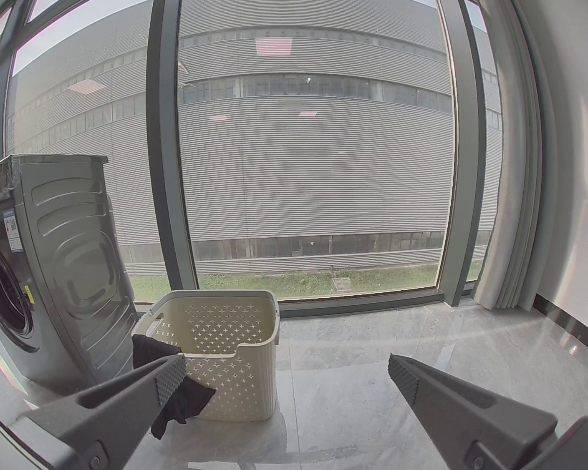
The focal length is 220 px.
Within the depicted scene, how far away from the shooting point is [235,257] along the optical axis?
104.0cm

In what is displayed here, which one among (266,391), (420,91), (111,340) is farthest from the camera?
(420,91)

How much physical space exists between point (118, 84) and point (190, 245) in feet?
2.961

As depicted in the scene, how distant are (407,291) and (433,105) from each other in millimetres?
1041

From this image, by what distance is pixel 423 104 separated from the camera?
92.3cm

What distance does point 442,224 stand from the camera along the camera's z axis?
1.107 meters

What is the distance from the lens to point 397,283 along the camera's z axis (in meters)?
1.175

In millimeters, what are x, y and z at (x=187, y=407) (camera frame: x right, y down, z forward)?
(-286, 470, 444)

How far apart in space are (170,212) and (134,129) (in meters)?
0.469

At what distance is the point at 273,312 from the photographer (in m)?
0.614

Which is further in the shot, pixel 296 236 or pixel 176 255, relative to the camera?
pixel 296 236

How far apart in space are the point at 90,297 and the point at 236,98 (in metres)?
0.954

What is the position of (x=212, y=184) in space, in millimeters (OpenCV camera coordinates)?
(-368, -235, 936)

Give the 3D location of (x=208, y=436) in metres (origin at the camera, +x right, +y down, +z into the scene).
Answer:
(-0.250, 0.599, 0.459)

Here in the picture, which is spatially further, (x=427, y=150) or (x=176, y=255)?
(x=427, y=150)

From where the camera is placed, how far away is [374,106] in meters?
0.910

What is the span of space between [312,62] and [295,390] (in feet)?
4.378

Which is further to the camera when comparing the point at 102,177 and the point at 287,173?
the point at 287,173

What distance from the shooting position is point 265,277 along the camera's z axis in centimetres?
108.5

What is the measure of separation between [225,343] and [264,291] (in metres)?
0.269

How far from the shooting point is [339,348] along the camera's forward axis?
0.855 meters

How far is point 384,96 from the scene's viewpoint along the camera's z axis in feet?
2.958

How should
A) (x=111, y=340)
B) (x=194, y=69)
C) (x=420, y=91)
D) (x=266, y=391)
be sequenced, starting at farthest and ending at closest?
(x=420, y=91) → (x=194, y=69) → (x=111, y=340) → (x=266, y=391)
